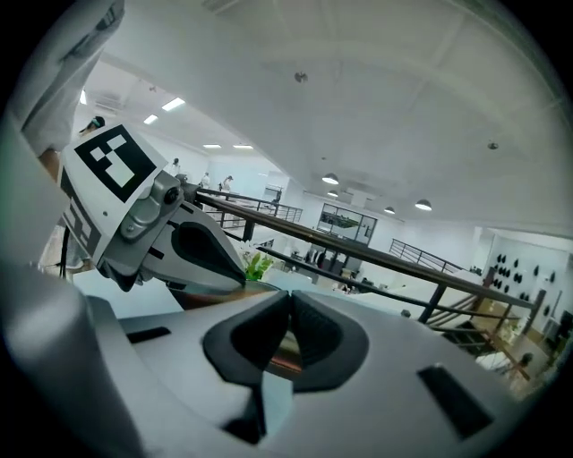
Find the depth of pixel [380, 263].
=> The depth is 0.7 m.
Estimate the true distance between pixel [359, 114] and pixel [373, 120].
=> roughly 0.4 m
What depth does the camera see pixel [359, 114] at?
=> 2.3 m from the camera.
How much greater is the camera distance to pixel [394, 125] than to pixel [209, 245]?
=> Pixel [394, 125] sits 2.0 m further back.
Not the pixel distance, the real one: how far is pixel [373, 175] from pixel [394, 125]?
=> 2.9 m or so.
Am I right that pixel [366, 146] is closer to the camera than pixel [373, 175], or not? True or false?
=> True.
